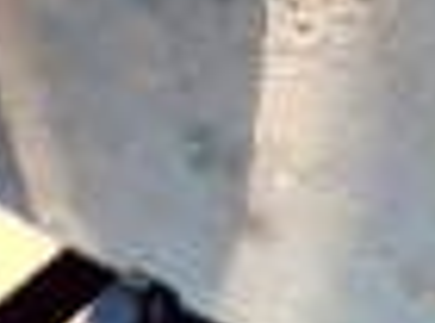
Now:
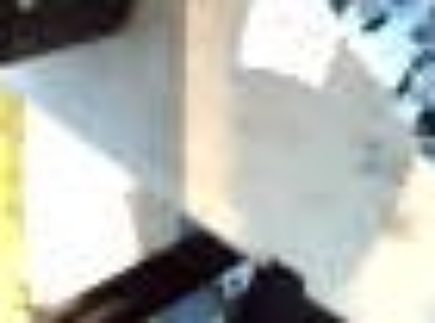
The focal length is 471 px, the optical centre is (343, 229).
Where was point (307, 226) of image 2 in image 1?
[157, 230]
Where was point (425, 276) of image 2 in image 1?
[299, 274]
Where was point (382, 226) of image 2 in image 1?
[237, 225]
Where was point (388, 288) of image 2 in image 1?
[261, 291]
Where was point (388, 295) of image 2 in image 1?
[262, 297]
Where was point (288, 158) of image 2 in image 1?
[118, 159]
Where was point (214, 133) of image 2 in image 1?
[40, 139]
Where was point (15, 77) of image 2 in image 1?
out of view
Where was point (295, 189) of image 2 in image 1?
[134, 193]
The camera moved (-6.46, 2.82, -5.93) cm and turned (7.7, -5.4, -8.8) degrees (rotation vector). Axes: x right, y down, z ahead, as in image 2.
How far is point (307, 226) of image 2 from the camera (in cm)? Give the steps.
In image 1: (157, 230)
Lens distortion: too large to triangulate
Depth ≈ 35.9 cm
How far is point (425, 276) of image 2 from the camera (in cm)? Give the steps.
In image 1: (299, 274)
Lens distortion: small
With the camera's turn undone = (299, 274) rotated by (-7.7, 5.4, 8.8) degrees = (332, 334)
Disparity in x = 332 - 425 = -93 px
Pixels from centre = 332 - 343 = -11 px
Depth = (focal length · move right - pixels from centre · move ahead) / disparity = (471 · (-6.46) - (-11) · (-5.93)) / (-93) = (-3042.66 - 65.23) / (-93) = -3107.89 / (-93) = 33.4 cm
